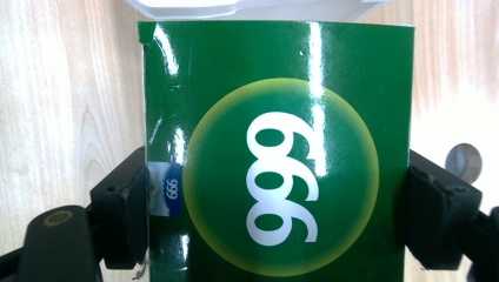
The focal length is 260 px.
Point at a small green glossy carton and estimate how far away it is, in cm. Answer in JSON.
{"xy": [278, 96], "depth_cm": 7.3}
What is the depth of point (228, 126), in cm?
7.4
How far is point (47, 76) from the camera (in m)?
0.223
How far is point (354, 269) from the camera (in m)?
0.078
